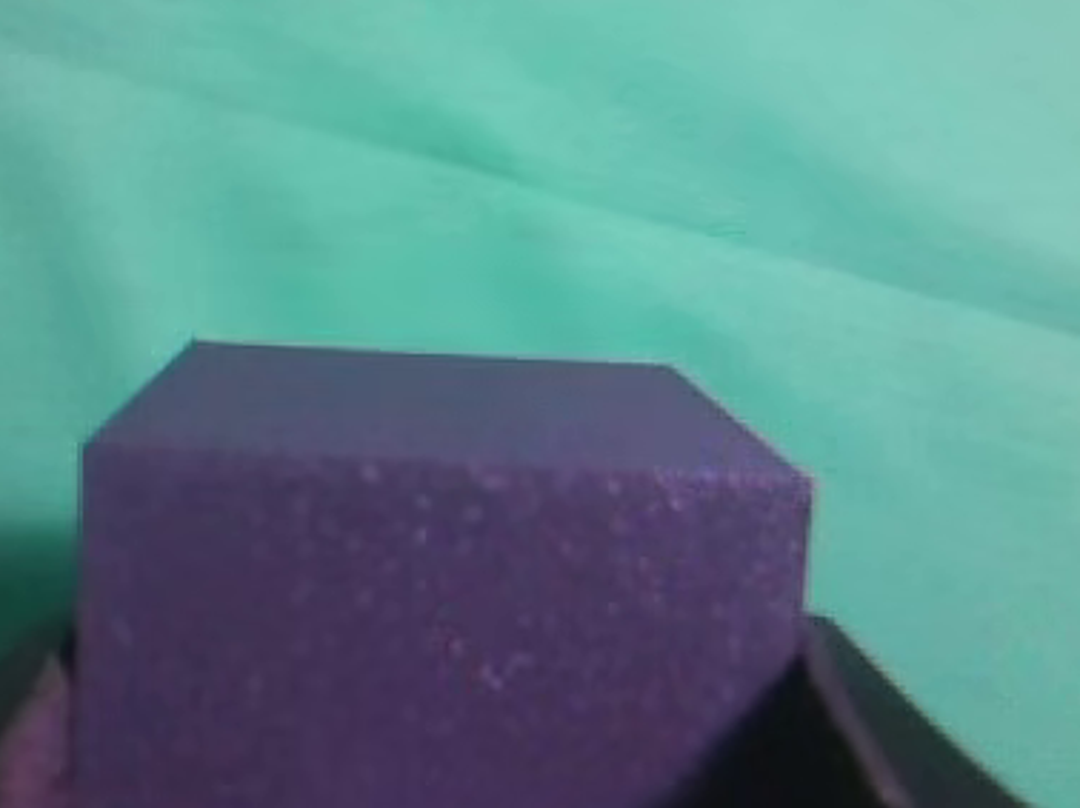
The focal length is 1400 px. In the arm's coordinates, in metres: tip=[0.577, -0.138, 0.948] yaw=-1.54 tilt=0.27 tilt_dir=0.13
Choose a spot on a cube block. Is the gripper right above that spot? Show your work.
Cube block: pixel (427, 663)
Spot straight below the gripper: (418, 616)
Error right in the image: about 0.000 m
Error up in the image: about 0.001 m
Image right, in the arm's axes = (cos(yaw), sin(yaw)) = (cos(-1.54), sin(-1.54)) = (0.031, -1.000)
Image up, in the arm's axes = (-sin(yaw), cos(yaw)) = (1.000, 0.031)
Move = error right * image right + error up * image up = 0.000 * (0.031, -1.000) + 0.001 * (1.000, 0.031) = (0.001, 0.000) m
Target = tip + move = (0.577, -0.138) + (0.001, 0.000) = (0.578, -0.138) m
Distance to move = sqrt(0.001^2 + 0.000^2) = 0.001 m
Lined up (within 0.02 m)? 0.001 < 0.02, so yes
